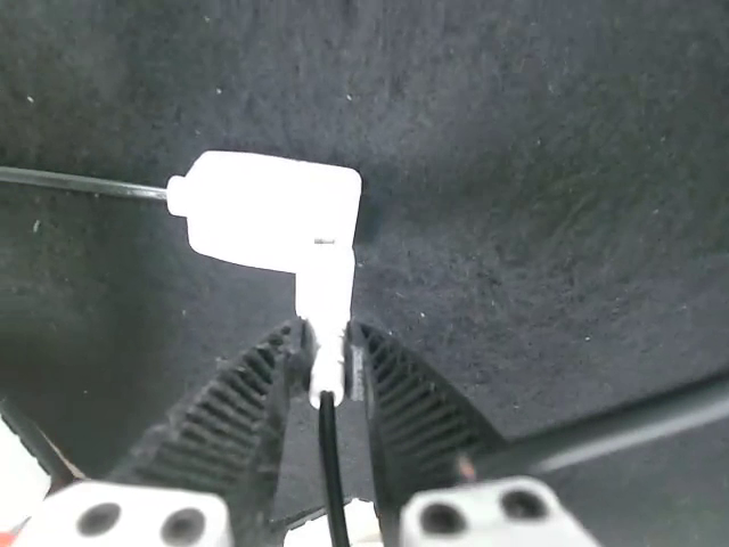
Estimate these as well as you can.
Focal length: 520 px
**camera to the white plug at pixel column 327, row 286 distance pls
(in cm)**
13.3 cm

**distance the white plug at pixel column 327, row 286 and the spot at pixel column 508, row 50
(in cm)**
7.7 cm

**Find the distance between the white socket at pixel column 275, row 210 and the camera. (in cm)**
13.5 cm

